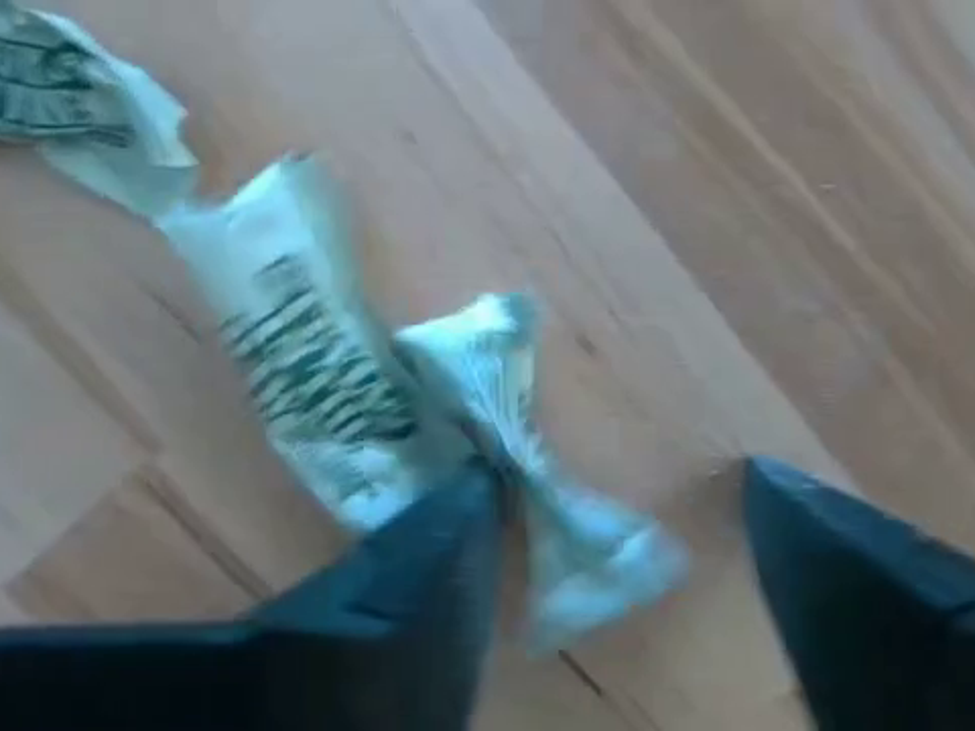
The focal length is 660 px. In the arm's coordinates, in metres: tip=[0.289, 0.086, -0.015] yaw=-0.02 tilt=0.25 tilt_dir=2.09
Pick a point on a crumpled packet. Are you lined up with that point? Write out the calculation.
Crumpled packet: pixel (516, 439)
Where the gripper would land: (632, 479)
Error right in the image ≈ -0.017 m
Error up in the image ≈ 0.008 m
Image right, in the arm's axes = (cos(yaw), sin(yaw)) = (cos(-0.02), sin(-0.02)) = (1.000, -0.020)
Image up, in the arm's axes = (-sin(yaw), cos(yaw)) = (0.020, 1.000)
Move = error right * image right + error up * image up = -0.017 * (1.000, -0.020) + 0.008 * (0.020, 1.000) = (-0.017, 0.008) m
Goal = tip + move = (0.289, 0.086) + (-0.017, 0.008) = (0.272, 0.094) m
Distance to move = sqrt((-0.017)^2 + 0.008^2) = 0.019 m
Lined up (within 0.02 m)? 0.019 < 0.02, so yes
